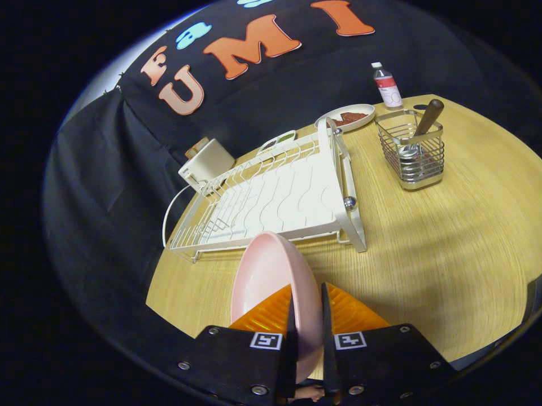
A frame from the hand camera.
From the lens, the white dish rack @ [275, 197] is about 0.372 m away.
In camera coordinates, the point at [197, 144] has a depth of 0.621 m.
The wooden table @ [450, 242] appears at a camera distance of 0.118 m.
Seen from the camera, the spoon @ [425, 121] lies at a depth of 0.115 m.
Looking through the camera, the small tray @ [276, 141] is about 0.630 m away.
